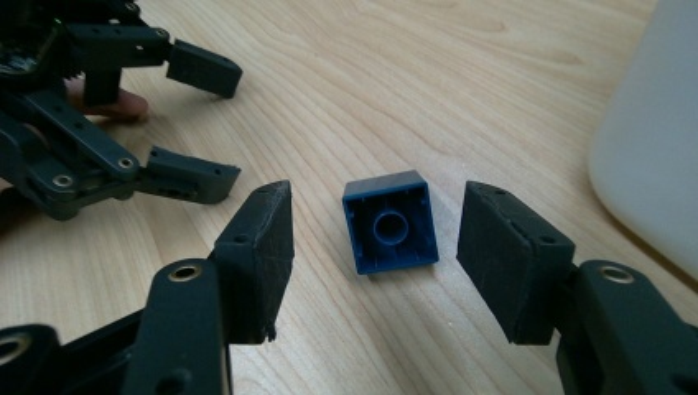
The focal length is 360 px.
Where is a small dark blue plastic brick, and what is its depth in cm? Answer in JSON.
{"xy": [386, 201], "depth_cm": 13.6}
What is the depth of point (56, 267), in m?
0.179
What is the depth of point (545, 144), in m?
0.165
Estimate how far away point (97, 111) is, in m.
0.214
